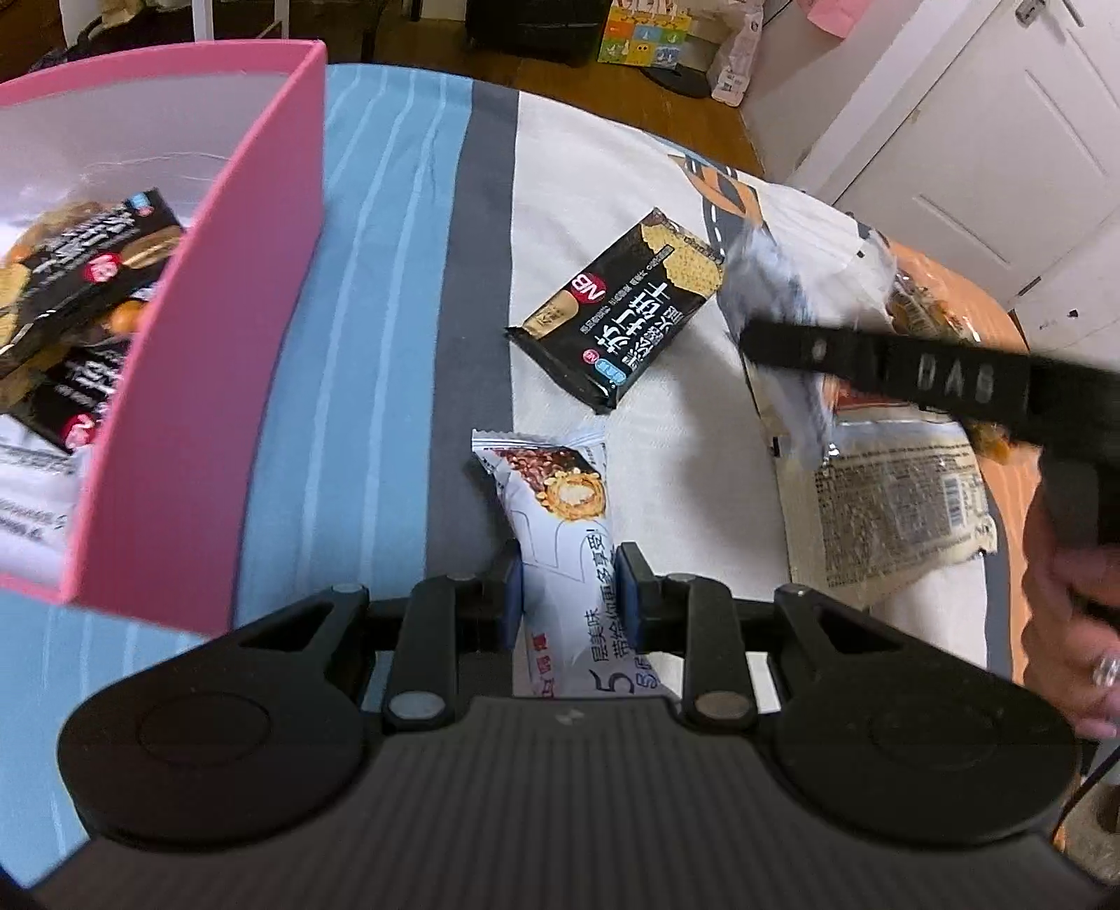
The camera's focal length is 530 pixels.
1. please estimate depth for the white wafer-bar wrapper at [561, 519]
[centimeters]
15 centimeters
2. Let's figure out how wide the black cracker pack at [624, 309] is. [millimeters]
53 millimeters
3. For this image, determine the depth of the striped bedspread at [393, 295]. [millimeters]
223 millimeters
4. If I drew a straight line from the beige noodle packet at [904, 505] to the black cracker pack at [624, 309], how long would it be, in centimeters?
16 centimeters
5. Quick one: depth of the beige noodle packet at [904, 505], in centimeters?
21 centimeters
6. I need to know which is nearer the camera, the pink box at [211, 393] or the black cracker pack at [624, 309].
The pink box
